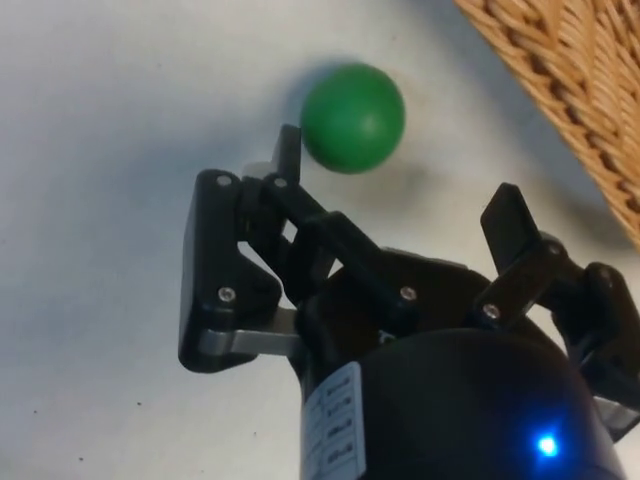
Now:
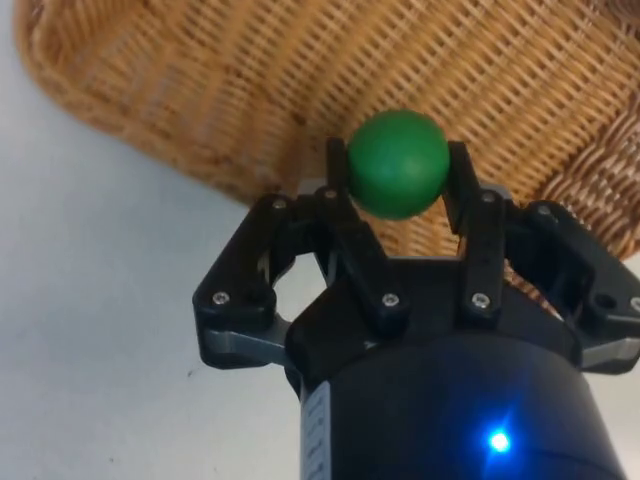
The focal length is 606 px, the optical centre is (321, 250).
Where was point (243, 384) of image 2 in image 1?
hidden
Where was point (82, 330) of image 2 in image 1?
[170, 236]
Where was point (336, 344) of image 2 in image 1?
moved
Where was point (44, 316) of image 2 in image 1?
[129, 208]
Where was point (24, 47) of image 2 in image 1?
out of view
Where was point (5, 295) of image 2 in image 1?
[89, 168]
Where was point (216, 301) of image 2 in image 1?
moved
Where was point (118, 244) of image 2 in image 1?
[264, 130]
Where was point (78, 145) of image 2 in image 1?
out of view
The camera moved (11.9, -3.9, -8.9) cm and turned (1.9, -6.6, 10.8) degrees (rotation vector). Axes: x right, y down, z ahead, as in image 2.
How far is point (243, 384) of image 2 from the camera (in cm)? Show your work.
Same point in image 1: hidden, so can't triangulate
Depth ≈ 45.7 cm
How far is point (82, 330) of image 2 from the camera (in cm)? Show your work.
Same point in image 1: (170, 236)
Lens distortion: small
Corrected for the turn = (170, 236) rotated by (-1.9, 6.6, -10.8) degrees = (244, 278)
Shift in x = 244 − 82 = 162 px
Pixels from centre = 244 − 321 = -77 px
Depth = (focal length × move right − pixels from centre × move ahead) / shift = (606 × 11.9 − (-77) × (-8.9)) / 162 = (7211.4 − 685.3) / 162 = 6526.1 / 162 = 40.3 cm
